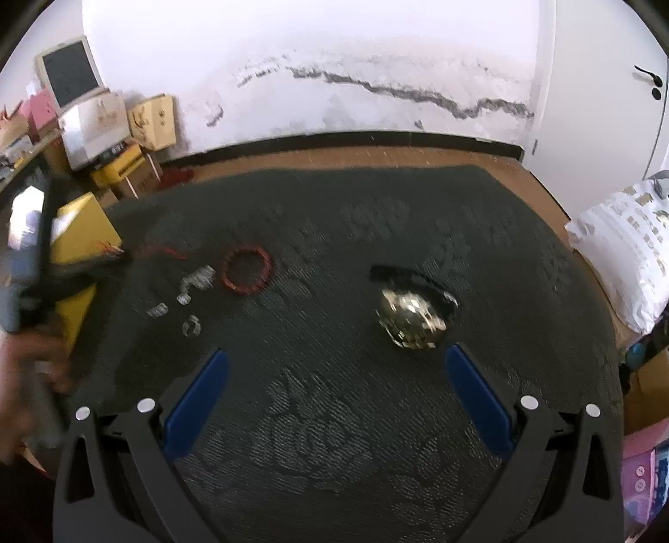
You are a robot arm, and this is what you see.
- Quick sanity check: the spot at pixel (380, 278) more than 30 centimeters out from the camera?
A. Yes
B. No
- B
- Find the distance between the spot at pixel (528, 352) and the camera.
A. 9.7 centimeters
B. 18.8 centimeters
- B
- Answer this for the image: the spot at pixel (473, 431) closer to the camera than the spot at pixel (179, 116)?
A. No
B. Yes
- B
- Depth estimate for the spot at pixel (386, 259), please.
A. 27.3 centimeters
B. 15.1 centimeters
C. 4.6 centimeters
D. 8.4 centimeters
- A
- Estimate the distance between the camera and the spot at pixel (197, 403).
A. 7.6 centimeters
B. 12.0 centimeters
C. 3.1 centimeters
D. 4.9 centimeters
- A
- Let me know the depth of the spot at pixel (205, 311).
A. 24.5 centimeters
B. 17.1 centimeters
C. 8.3 centimeters
D. 12.0 centimeters
- A
- The spot at pixel (197, 403) and the spot at pixel (386, 259): distance?
A. 23.0 centimeters
B. 49.6 centimeters
- A
- Give the 3D distance separating the spot at pixel (473, 431) and the spot at pixel (380, 278).
A. 16.0 centimeters
B. 24.1 centimeters
C. 36.2 centimeters
- A
